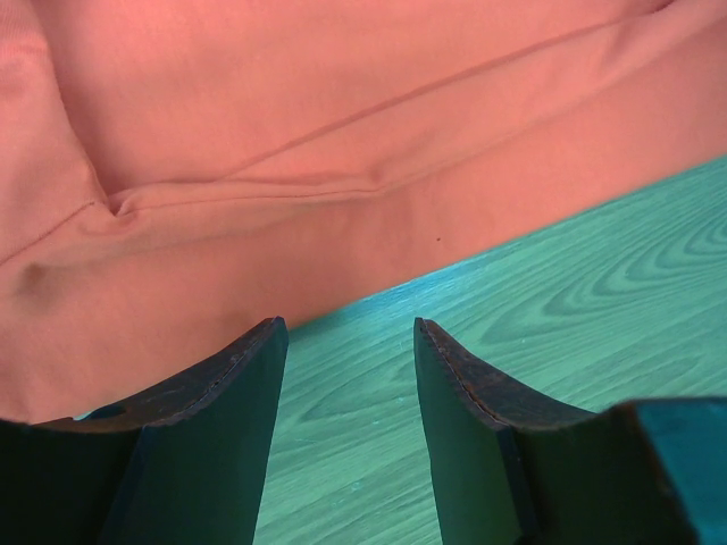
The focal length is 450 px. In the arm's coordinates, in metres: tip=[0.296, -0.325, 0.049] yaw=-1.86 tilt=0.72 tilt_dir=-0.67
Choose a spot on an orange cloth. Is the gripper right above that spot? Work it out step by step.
Orange cloth: at (220, 165)
Going straight down, the gripper lands at: (328, 303)
Offset right in the picture ~ -0.037 m
Offset up in the picture ~ 0.054 m
Picture right, in the arm's axes = (cos(yaw), sin(yaw)) = (cos(-1.86), sin(-1.86)) = (-0.285, -0.958)
Picture up, in the arm's axes = (-sin(yaw), cos(yaw)) = (0.958, -0.285)
Move = offset right * picture right + offset up * picture up = -0.037 * (-0.285, -0.958) + 0.054 * (0.958, -0.285) = (0.062, 0.020) m
New position = tip + move = (0.296, -0.325) + (0.062, 0.020) = (0.358, -0.305) m
Length of the move = sqrt(0.062**2 + 0.020**2) = 0.065 m
Lined up (within 0.02 m)? 0.065 >= 0.02, so no
